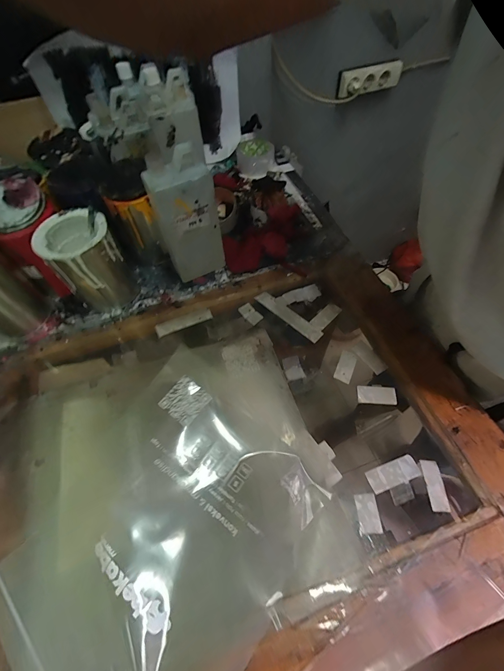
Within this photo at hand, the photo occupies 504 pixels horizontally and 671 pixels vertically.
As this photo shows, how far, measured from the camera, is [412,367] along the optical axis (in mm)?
447

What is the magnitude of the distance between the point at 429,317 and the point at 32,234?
2.093ft

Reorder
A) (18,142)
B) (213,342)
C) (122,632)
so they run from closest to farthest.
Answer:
(122,632)
(213,342)
(18,142)

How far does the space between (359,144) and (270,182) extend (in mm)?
610

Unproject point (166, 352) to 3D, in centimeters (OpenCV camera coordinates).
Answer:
(-14.3, 2.8, 48.4)

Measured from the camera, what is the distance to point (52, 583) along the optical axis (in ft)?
1.086

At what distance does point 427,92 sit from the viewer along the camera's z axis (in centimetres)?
100.0

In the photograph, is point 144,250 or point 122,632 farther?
point 144,250

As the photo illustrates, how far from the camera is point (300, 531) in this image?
35.2 cm

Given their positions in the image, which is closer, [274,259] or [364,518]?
[364,518]

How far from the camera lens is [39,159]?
1.694 feet

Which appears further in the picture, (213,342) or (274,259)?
(274,259)

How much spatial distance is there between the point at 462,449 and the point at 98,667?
486 mm

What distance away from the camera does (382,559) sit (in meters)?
0.335

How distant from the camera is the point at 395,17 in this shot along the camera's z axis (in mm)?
224

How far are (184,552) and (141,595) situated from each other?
53mm

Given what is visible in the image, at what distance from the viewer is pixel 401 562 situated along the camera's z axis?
33.3 cm

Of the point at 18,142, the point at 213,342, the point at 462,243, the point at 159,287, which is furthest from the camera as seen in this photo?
the point at 18,142

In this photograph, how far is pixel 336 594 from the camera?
32.0 cm

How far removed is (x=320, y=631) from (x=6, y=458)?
446mm

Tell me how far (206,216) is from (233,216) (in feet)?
0.556

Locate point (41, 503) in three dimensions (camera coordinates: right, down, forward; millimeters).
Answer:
(-269, 214, 370)

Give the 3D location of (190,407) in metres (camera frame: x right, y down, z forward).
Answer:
(-0.082, 0.097, 0.389)
